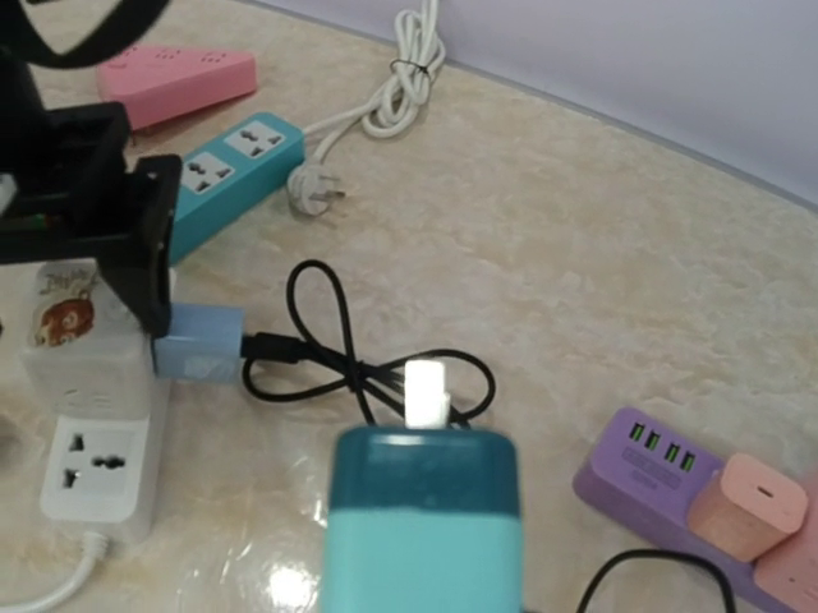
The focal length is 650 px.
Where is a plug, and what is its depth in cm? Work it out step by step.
Position in the image: (313, 190)
Edge pixels: (296, 167), (328, 209)
Apparent span = √((328 - 296)² + (209 - 167)²) = 53 px
True span ≈ 3.6 cm
Depth = focal length · true span / apparent span = 650 · 3.6 / 53 = 44.2 cm
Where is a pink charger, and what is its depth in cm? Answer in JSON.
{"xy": [162, 83], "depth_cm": 47.1}
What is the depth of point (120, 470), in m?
0.294
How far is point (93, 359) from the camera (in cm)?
26.6
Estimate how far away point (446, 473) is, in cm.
8.4
